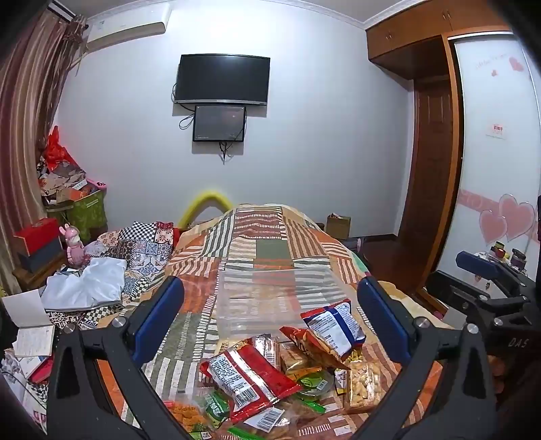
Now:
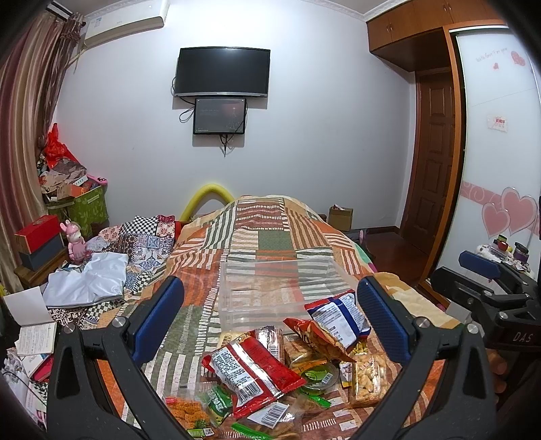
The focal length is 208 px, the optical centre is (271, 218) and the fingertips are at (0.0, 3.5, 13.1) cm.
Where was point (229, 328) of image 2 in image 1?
[227, 335]
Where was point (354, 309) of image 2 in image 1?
[349, 318]
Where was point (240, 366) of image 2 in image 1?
[237, 372]
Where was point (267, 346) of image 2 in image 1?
[263, 353]
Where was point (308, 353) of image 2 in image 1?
[304, 360]
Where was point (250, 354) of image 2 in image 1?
[247, 361]
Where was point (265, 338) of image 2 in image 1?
[261, 346]
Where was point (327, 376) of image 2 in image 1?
[322, 383]
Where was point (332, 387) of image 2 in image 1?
[327, 394]
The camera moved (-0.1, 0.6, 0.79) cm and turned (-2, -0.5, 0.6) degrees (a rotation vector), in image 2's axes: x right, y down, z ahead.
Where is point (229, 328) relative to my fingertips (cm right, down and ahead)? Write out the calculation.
Match in image 1: (227, 335)
Lens distortion: too large to triangulate
Depth ≈ 30.5 cm
Right of the camera ≈ -6.9 cm
Down from the camera ≈ 18.2 cm
Offset = (right, down, depth) - fingertips = (-6.9, 18.2, 30.5) - (0.0, 3.5, 13.1) = (-6.9, 14.7, 17.4) cm
Between the fingers? no
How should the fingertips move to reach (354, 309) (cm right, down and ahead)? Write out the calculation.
Match in image 1: (349, 318)
Lens distortion: too large to triangulate
Depth ≈ 28.2 cm
Right of the camera ≈ 12.8 cm
Down from the camera ≈ 14.1 cm
Offset = (right, down, depth) - fingertips = (12.8, 14.1, 28.2) - (0.0, 3.5, 13.1) = (12.8, 10.6, 15.1) cm
Between the fingers? no
